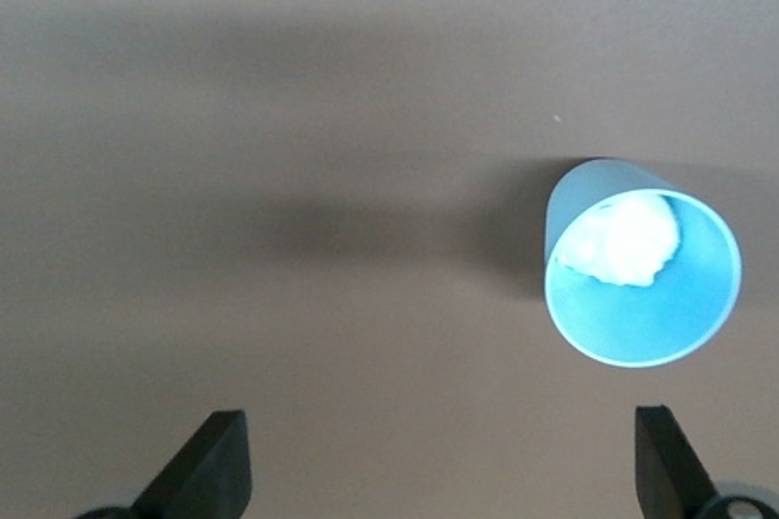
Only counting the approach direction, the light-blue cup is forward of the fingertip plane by 12.4 cm.
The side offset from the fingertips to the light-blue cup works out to 7.3 cm to the right.
